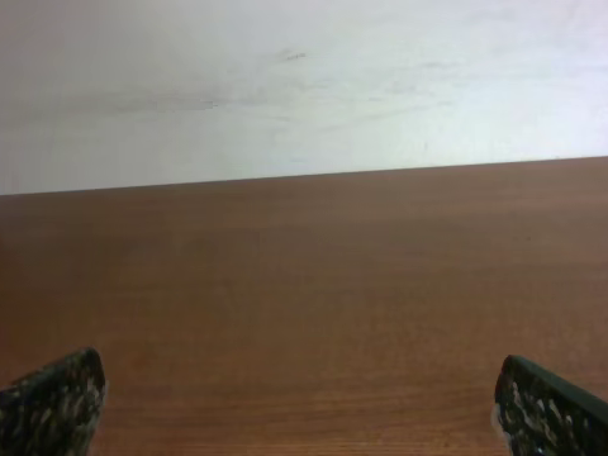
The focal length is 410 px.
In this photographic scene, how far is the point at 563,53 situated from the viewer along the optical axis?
0.527 m

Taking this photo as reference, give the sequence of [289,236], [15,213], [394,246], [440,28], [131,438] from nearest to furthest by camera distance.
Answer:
[131,438], [394,246], [289,236], [440,28], [15,213]

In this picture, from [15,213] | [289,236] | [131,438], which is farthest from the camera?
[15,213]

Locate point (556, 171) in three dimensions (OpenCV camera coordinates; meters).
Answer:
(0.352, -0.078, 0.564)

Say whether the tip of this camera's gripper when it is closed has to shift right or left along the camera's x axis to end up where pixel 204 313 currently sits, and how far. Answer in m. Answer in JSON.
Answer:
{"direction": "left", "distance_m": 0.091}

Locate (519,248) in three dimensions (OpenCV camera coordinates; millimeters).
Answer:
(222, 21, 417)

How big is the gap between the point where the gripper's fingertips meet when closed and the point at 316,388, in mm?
216

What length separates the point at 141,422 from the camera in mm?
283

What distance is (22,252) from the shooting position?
1.648ft

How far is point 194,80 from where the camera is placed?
565 millimetres

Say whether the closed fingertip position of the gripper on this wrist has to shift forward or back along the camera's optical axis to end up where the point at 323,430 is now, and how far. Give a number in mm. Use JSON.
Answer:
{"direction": "forward", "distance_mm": 171}

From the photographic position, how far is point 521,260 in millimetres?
400

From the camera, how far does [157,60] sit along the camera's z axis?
0.554m

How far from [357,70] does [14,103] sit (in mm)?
492

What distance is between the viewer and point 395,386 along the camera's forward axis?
289 millimetres

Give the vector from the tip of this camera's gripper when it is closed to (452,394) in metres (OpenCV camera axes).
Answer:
(0.102, 0.080, 0.184)

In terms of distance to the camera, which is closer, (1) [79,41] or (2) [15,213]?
(1) [79,41]

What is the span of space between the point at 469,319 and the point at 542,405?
277 millimetres

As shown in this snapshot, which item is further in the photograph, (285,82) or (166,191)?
(166,191)

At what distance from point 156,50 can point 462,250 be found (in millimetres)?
462

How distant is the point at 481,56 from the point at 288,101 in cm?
26.3

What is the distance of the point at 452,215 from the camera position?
0.485 meters

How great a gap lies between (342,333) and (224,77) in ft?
1.293

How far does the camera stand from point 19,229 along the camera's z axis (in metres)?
0.558

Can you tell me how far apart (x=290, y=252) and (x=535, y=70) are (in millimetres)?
410

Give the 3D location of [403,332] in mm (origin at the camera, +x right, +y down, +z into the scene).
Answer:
(81, 85, 333)

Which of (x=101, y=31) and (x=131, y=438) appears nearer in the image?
(x=131, y=438)
